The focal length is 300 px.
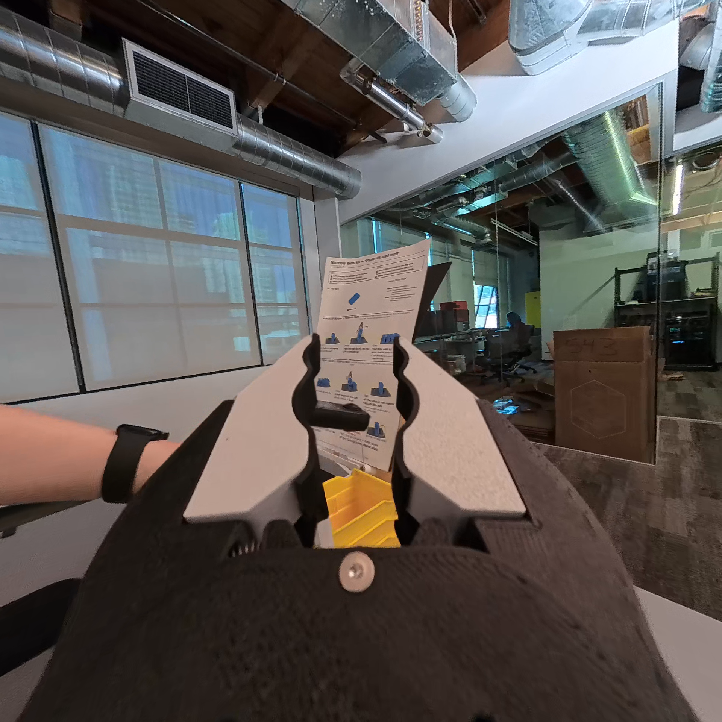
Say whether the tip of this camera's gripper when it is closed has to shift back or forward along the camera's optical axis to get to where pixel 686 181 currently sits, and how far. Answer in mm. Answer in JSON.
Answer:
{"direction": "forward", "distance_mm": 3071}

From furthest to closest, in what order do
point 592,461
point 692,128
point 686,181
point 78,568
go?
point 686,181
point 692,128
point 592,461
point 78,568

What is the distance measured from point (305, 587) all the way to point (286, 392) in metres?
0.057

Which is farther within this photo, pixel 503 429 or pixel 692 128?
pixel 692 128

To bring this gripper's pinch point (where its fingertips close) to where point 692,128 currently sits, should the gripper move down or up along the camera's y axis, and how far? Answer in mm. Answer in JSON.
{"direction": "up", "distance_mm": 1893}

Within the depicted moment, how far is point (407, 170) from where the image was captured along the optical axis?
9.859ft

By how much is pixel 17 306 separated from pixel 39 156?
1136 millimetres

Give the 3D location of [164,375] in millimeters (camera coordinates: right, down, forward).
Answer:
(-1841, 132, 2833)

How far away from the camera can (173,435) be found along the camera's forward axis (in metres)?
2.801

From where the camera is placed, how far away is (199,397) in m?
2.981

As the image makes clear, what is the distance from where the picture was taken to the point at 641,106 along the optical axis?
261.4 cm

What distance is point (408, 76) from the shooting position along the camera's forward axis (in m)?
2.037

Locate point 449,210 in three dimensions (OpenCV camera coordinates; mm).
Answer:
(1284, -2188, 4411)

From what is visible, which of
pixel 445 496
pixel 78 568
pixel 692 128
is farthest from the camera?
pixel 692 128

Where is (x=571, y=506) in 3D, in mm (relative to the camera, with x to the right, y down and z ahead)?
(44, 31, 64)

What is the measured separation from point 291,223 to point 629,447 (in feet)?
13.029

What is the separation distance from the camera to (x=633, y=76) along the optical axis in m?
1.836

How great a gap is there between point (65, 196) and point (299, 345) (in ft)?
11.314

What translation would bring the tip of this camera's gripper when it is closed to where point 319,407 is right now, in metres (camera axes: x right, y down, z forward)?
(-0.046, 0.067, 0.193)

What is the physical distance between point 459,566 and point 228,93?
10.470ft

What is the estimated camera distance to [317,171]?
3.060 meters

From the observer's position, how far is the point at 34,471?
0.227 meters

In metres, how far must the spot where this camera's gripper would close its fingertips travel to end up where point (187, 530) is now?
0.109

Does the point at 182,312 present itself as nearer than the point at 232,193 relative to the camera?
Yes

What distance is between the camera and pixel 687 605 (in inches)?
43.40

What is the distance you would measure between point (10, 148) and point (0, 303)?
1110 mm
